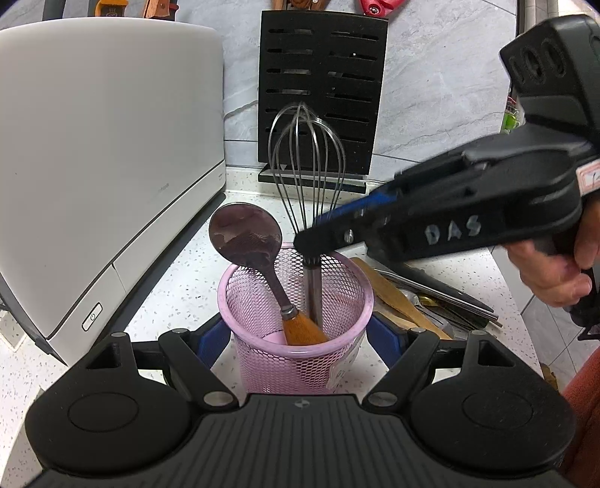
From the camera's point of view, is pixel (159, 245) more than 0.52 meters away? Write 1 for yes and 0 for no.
0
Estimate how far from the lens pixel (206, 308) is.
0.26 meters
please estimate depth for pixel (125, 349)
0.08 meters
